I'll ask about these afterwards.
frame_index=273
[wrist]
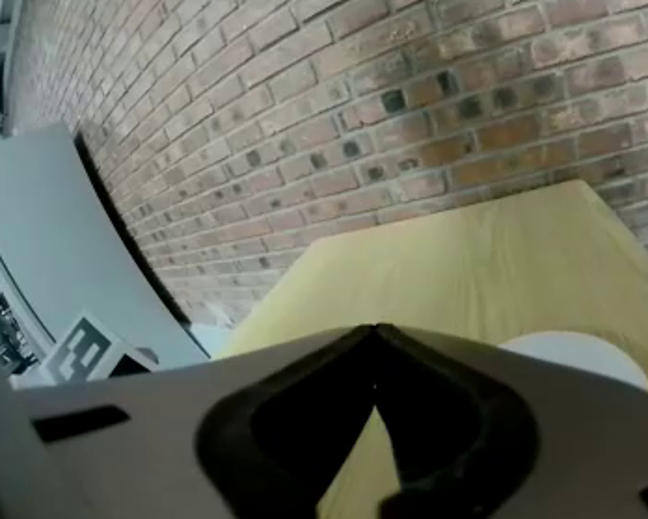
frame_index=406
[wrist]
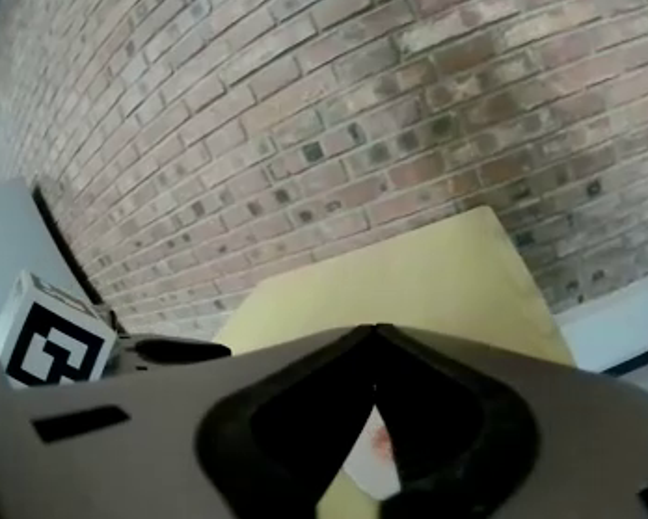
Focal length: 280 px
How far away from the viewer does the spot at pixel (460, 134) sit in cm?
45.1 cm

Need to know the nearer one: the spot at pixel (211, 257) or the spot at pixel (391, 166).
the spot at pixel (391, 166)

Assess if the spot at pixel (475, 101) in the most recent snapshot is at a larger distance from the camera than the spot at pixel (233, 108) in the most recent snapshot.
no

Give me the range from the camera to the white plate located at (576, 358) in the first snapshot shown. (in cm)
18.1 cm

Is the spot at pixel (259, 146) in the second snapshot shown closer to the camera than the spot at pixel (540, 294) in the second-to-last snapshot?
no

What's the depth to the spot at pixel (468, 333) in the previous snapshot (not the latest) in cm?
28.2 cm

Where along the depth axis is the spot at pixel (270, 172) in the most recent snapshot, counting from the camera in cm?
62.0 cm

